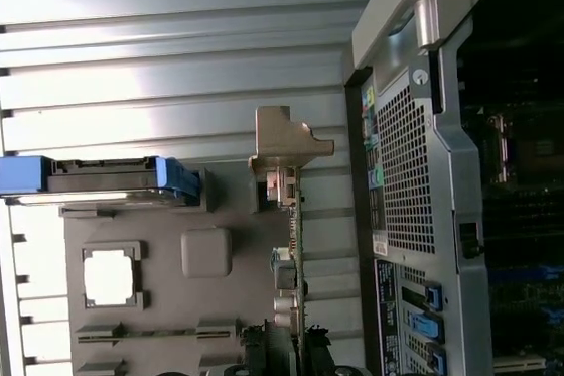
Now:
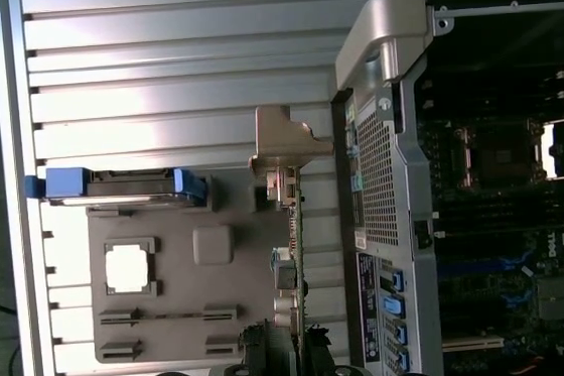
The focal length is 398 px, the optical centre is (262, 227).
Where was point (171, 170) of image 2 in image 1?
[153, 160]
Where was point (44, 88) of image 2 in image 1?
[15, 69]
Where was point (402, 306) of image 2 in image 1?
[440, 329]
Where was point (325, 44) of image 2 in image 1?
[338, 20]
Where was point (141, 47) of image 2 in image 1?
[127, 23]
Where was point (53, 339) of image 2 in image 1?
[25, 358]
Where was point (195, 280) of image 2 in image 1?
[188, 291]
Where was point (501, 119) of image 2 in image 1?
[541, 104]
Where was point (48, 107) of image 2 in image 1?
[18, 90]
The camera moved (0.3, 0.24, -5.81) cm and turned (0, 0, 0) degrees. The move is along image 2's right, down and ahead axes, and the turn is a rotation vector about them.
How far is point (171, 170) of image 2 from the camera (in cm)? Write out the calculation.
In image 1: (153, 160)
Lens distortion: small
Without the rotation = (153, 160) rotated by (0, 0, 0) degrees = (153, 160)
Shift in x = 153 − 171 = -18 px
Pixels from centre = 153 − 262 = -109 px
Depth = (focal length × move right − pixels from centre × move ahead) ÷ shift = (398 × 0.3 − (-109) × (-5.81)) ÷ (-18) = (119.4 − 633.29) ÷ (-18) = -513.89 ÷ (-18) = 28.5 cm
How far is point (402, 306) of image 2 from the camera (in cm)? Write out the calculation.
In image 1: (440, 329)
Lens distortion: small
Without the rotation = (440, 329) rotated by (0, 0, 0) degrees = (440, 329)
Shift in x = 440 − 402 = 38 px
Pixels from centre = 440 − 262 = 178 px
Depth = (focal length × move right − pixels from centre × move ahead) ÷ shift = (398 × 0.3 − 178 × (-5.81)) ÷ 38 = (119.4 − (-1034.18)) ÷ 38 = 1153.58 ÷ 38 = 30.4 cm
